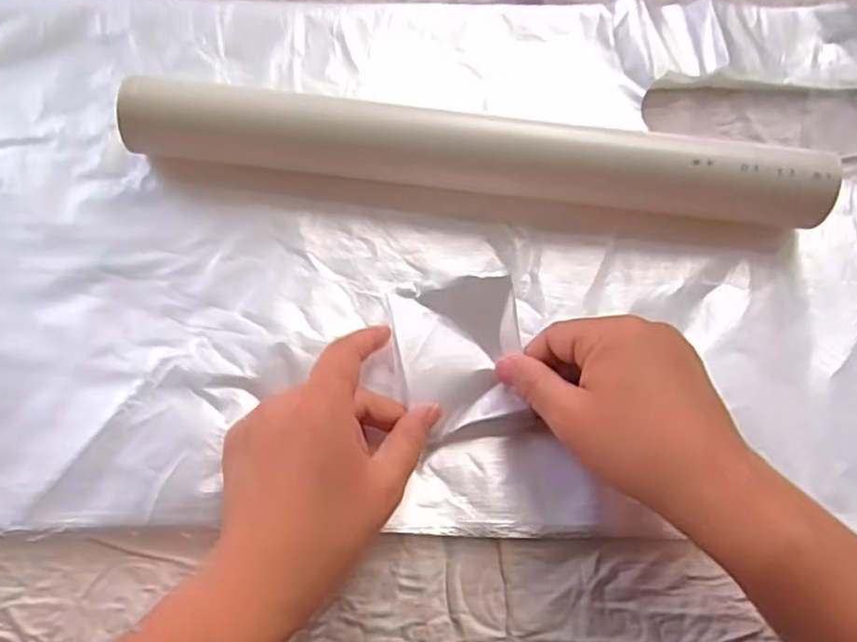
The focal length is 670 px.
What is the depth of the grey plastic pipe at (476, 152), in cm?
34.9
